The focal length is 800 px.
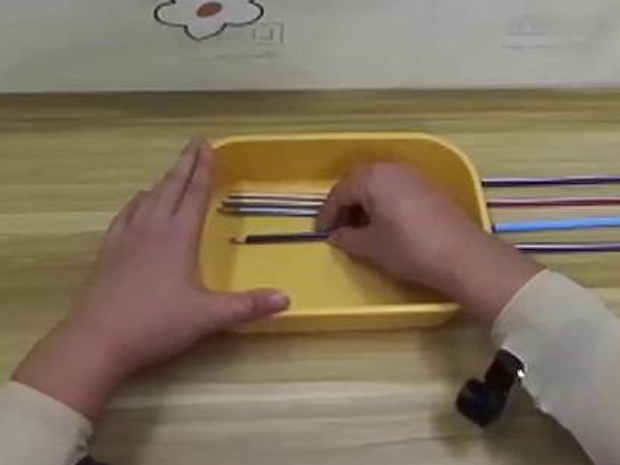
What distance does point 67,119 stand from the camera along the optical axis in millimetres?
743

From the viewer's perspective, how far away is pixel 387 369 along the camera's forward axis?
649 millimetres

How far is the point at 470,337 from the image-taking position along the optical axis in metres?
0.66

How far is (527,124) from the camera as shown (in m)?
0.78

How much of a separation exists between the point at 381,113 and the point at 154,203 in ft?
0.85

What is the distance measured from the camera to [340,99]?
774mm

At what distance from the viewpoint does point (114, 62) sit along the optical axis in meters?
0.71

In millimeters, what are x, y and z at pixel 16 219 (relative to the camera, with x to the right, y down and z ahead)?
(-251, -12, 696)

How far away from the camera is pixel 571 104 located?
0.80 metres

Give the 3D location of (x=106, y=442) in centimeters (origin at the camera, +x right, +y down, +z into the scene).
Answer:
(-15.0, 15.2, 62.1)

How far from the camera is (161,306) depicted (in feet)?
1.86

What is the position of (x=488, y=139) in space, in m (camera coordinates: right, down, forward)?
(0.172, -0.088, 0.761)

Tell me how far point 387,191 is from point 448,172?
79mm

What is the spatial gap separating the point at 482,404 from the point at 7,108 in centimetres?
49.8

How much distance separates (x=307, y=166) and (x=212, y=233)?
9.9 cm

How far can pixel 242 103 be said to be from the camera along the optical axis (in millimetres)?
766
